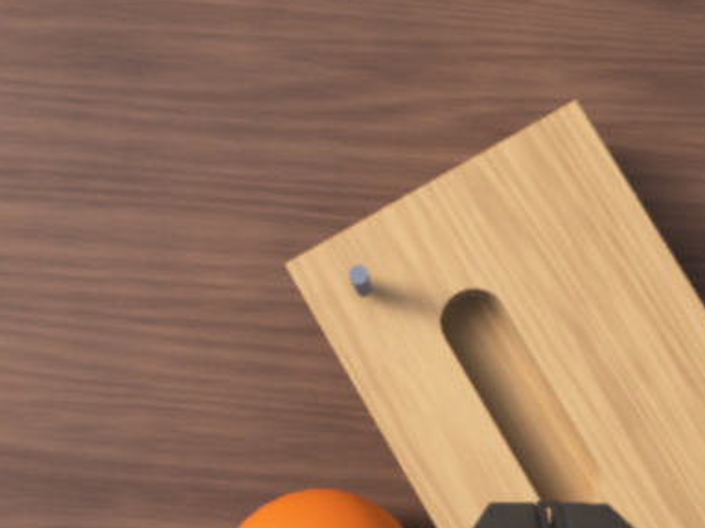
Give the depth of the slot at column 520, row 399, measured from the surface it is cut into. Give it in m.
0.011
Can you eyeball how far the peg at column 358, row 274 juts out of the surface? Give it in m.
0.017
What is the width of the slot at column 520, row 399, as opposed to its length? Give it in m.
0.016
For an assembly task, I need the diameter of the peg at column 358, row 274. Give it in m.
0.004
